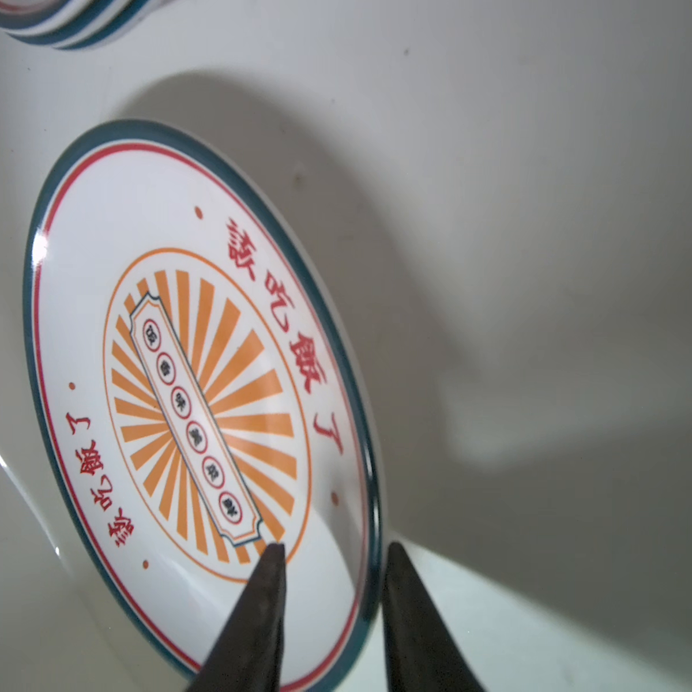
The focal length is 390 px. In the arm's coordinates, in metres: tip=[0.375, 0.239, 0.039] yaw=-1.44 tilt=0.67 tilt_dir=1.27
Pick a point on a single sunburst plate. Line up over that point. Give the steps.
Single sunburst plate: pixel (201, 390)
Where the gripper would land: (343, 545)
Error right in the image ≈ -0.059 m
Error up in the image ≈ 0.027 m
Image right, in the arm's axes = (cos(yaw), sin(yaw)) = (cos(-1.44), sin(-1.44)) = (0.130, -0.991)
Image up, in the arm's axes = (-sin(yaw), cos(yaw)) = (0.991, 0.130)
Move = error right × image right + error up × image up = -0.059 × (0.130, -0.991) + 0.027 × (0.991, 0.130) = (0.019, 0.062) m
New position = tip + move = (0.375, 0.239) + (0.019, 0.062) = (0.394, 0.301) m
Length of the move = √(0.019² + 0.062²) = 0.065 m
Already lined up (within 0.02 m)? 0.065 ≥ 0.02, so no
